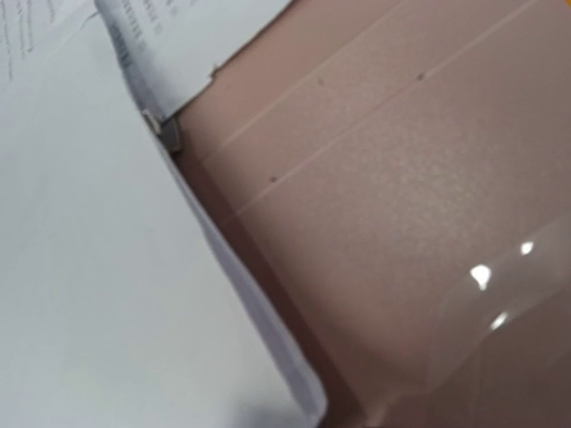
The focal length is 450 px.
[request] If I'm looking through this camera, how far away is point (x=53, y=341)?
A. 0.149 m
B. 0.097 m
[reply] A
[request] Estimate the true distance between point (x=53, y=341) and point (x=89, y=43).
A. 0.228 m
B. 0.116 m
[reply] B
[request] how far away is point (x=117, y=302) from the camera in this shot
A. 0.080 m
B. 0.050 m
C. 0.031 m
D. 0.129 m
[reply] D
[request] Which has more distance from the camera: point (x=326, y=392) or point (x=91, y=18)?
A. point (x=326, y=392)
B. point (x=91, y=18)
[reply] B
